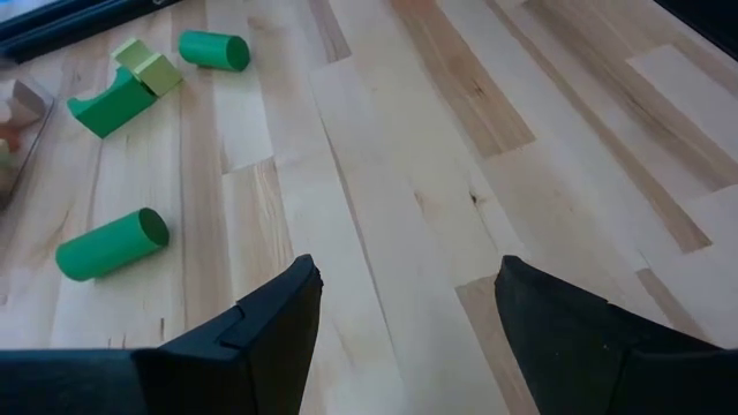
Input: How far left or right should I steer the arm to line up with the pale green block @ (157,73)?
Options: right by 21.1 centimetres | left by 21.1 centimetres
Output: left by 21.1 centimetres
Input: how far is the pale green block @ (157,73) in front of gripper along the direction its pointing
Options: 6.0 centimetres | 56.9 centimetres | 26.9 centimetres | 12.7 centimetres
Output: 26.9 centimetres
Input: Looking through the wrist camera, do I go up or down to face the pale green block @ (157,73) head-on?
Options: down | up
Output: up
